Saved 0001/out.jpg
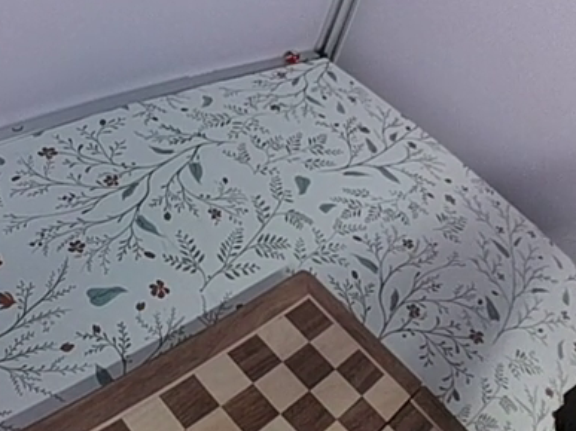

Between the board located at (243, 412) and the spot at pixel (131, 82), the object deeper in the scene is the spot at pixel (131, 82).
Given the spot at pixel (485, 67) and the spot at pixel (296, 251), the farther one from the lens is the spot at pixel (485, 67).
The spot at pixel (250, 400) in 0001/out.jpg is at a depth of 338 mm.
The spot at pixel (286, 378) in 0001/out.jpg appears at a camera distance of 359 mm.
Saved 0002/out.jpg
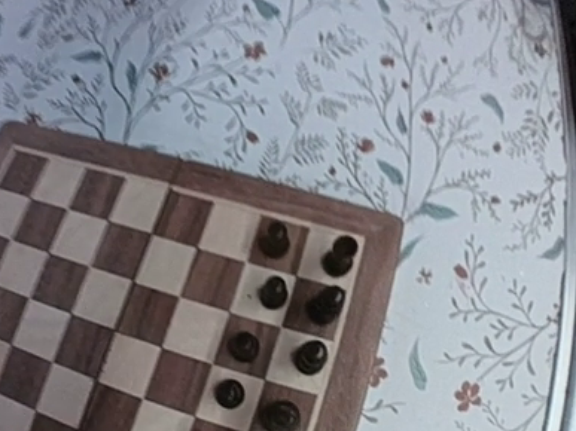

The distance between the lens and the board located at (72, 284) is 278 mm.
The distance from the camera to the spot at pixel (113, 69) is 371 mm.
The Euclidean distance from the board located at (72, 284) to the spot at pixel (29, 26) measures 261 mm.
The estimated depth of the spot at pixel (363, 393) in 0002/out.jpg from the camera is 264 mm.
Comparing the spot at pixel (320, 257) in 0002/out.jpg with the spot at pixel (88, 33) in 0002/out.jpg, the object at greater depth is the spot at pixel (88, 33) in 0002/out.jpg.
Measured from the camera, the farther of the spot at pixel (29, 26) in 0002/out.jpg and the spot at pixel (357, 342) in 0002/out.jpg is the spot at pixel (29, 26) in 0002/out.jpg.
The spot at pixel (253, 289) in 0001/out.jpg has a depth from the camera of 439 mm.
